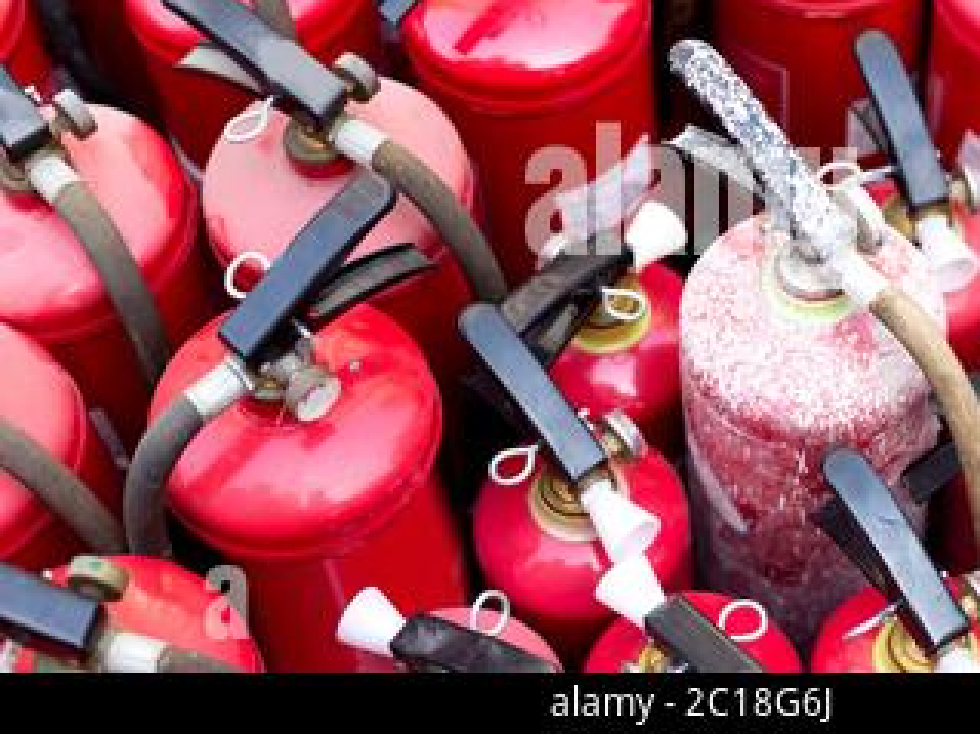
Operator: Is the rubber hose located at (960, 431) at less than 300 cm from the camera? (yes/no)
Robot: yes
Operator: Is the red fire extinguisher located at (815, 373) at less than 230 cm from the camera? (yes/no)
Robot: yes
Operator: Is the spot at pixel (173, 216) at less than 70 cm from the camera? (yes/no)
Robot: no
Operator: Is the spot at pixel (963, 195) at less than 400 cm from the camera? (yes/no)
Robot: yes
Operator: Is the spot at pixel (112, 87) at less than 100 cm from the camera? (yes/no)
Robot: no
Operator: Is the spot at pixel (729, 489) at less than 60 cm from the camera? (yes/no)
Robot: no
